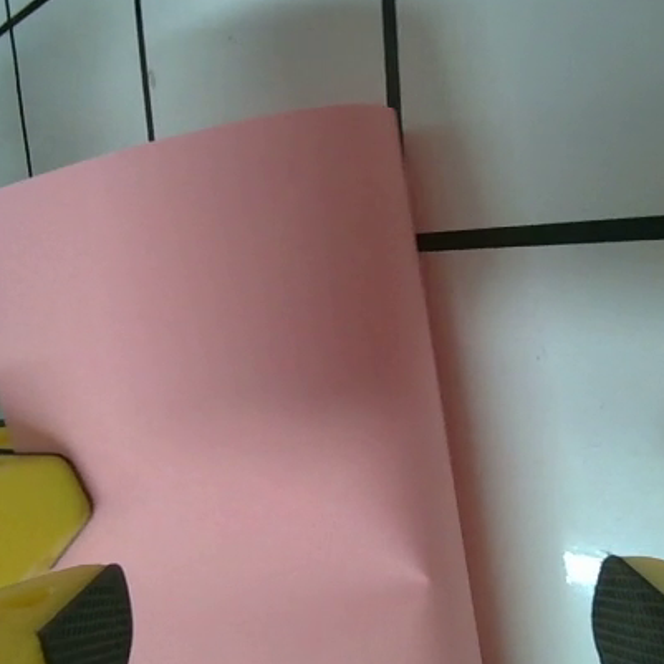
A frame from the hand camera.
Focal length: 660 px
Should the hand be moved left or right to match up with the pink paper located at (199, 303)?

Left.

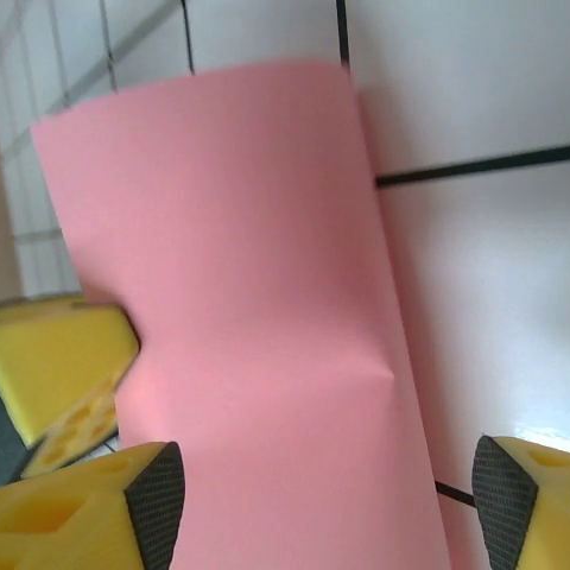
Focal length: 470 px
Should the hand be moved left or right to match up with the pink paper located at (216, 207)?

Left.

